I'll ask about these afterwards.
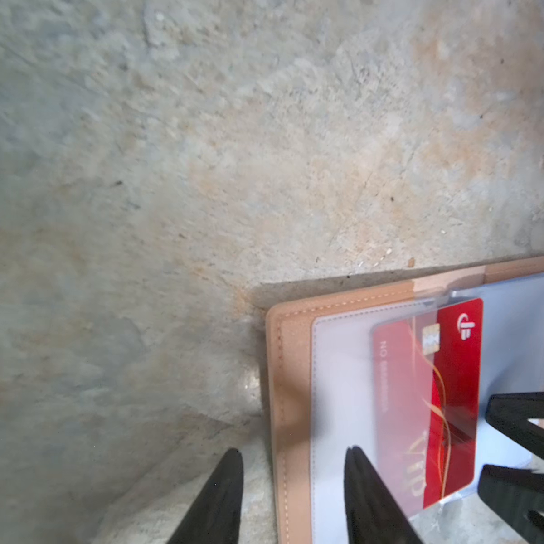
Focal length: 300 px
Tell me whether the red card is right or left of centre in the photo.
right
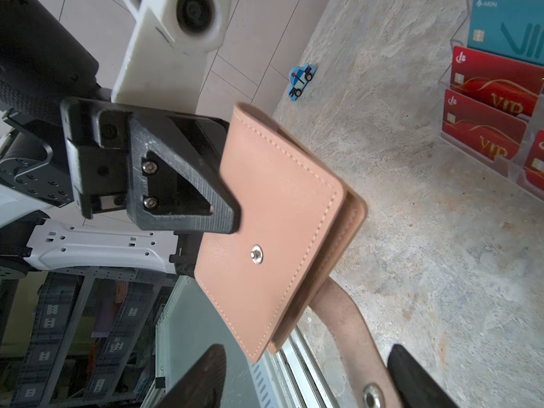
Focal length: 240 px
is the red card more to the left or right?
right
